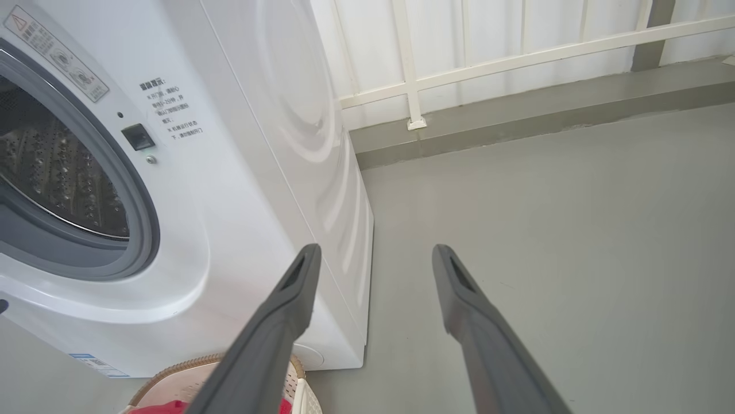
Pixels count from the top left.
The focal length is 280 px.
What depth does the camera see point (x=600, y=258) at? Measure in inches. Its depth is about 22 in.
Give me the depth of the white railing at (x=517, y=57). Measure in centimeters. Close to 97 cm.
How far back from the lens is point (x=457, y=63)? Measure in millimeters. About 1044 mm.
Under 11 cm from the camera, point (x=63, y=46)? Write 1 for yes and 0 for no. 0
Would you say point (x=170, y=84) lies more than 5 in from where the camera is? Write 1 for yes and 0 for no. 1
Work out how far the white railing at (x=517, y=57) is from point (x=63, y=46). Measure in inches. I'd say 45 in.
